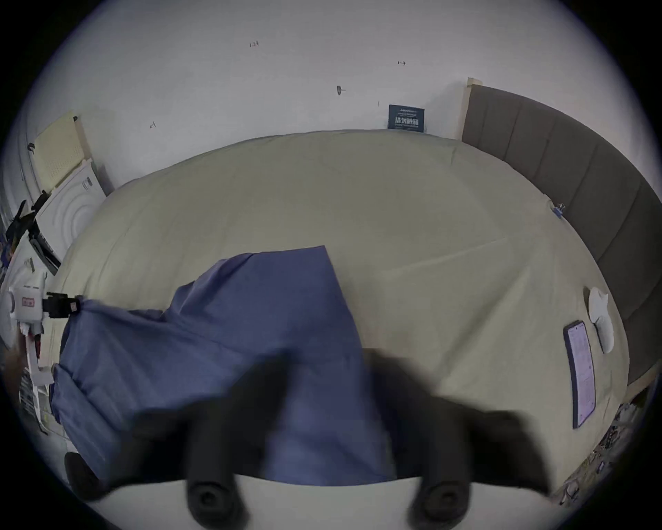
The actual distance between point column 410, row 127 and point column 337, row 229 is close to 84 centimetres.
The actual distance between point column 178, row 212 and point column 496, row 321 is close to 57 centimetres.
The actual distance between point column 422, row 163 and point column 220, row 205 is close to 47 centimetres.
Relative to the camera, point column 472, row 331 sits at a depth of 16 centimetres.
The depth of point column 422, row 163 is 41 centimetres.
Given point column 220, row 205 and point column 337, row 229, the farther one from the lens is point column 220, row 205.
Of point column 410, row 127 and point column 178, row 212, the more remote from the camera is point column 410, row 127.
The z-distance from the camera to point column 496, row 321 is 16 centimetres.
